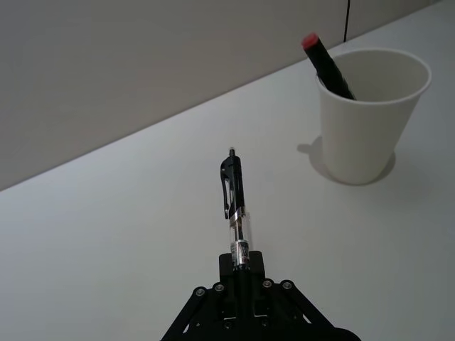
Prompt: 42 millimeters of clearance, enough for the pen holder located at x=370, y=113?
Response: no

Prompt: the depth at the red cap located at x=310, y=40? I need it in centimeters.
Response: 26

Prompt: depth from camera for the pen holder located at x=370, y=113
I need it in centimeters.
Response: 24

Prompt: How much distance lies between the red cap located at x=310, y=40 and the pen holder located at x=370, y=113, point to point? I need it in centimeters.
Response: 9

